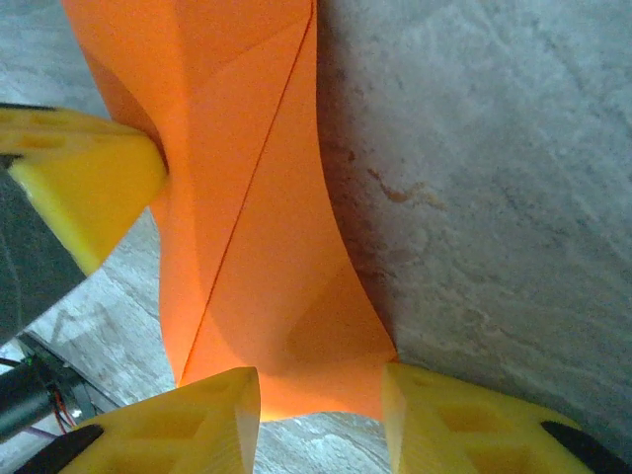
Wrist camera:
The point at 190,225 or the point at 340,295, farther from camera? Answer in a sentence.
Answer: As for the point at 190,225 and the point at 340,295, the farther away is the point at 190,225.
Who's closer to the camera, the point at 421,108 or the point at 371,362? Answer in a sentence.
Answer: Out of the point at 421,108 and the point at 371,362, closest to the camera is the point at 421,108.
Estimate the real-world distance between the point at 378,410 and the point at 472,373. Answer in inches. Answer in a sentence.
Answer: The Euclidean distance from the point at 378,410 to the point at 472,373 measures 1.2 inches.
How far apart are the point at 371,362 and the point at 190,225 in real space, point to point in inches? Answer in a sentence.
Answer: Taking depth into account, the point at 371,362 and the point at 190,225 are 2.6 inches apart.
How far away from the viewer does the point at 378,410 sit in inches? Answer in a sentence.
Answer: The depth of the point at 378,410 is 3.9 inches.
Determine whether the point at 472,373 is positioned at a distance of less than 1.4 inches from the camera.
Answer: Nope
